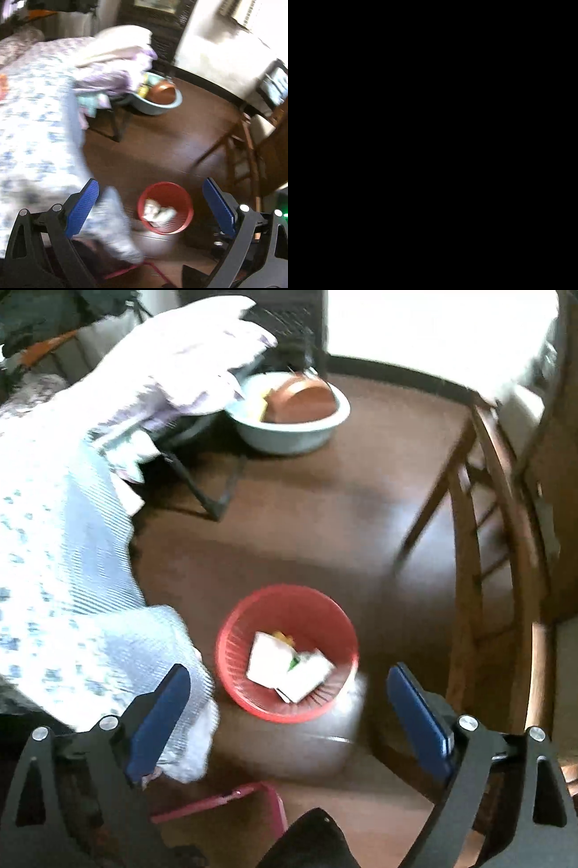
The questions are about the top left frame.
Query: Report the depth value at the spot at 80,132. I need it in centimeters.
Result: 51.5
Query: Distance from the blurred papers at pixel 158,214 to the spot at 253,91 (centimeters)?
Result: 167.7
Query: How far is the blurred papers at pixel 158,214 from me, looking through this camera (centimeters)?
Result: 53.7
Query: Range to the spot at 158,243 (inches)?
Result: 20.7
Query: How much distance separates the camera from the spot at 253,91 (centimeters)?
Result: 115.3
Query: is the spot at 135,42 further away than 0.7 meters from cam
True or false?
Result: False.
